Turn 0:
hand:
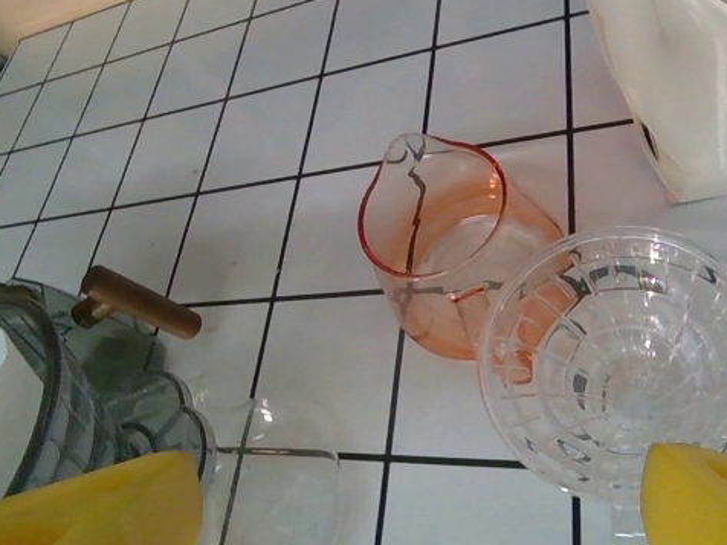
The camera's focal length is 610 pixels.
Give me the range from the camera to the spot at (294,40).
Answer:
About 536 millimetres
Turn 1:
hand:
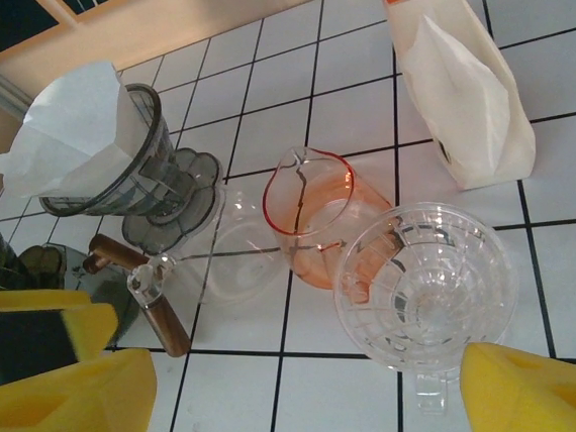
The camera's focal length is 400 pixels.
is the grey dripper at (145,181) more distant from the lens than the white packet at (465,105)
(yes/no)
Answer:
No
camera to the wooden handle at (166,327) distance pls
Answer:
About 326 millimetres
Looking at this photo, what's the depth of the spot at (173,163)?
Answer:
About 274 millimetres
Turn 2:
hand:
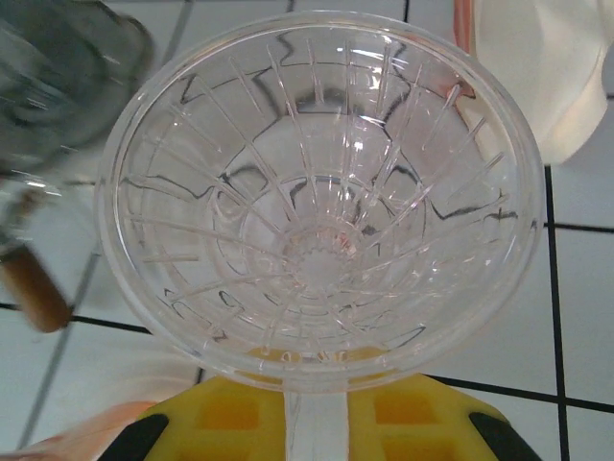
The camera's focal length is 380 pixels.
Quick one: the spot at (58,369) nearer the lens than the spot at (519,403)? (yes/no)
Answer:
No
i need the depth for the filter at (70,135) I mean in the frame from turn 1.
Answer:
About 261 millimetres
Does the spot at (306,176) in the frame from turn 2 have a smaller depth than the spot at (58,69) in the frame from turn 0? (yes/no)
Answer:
Yes
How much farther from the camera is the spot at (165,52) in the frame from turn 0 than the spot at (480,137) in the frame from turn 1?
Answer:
332 millimetres
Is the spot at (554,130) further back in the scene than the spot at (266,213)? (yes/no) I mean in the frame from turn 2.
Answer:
Yes
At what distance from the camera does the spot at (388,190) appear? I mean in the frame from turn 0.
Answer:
About 319 millimetres
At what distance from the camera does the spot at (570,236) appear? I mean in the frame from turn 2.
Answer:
About 227 millimetres
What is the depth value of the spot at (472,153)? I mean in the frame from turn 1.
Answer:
About 305 millimetres
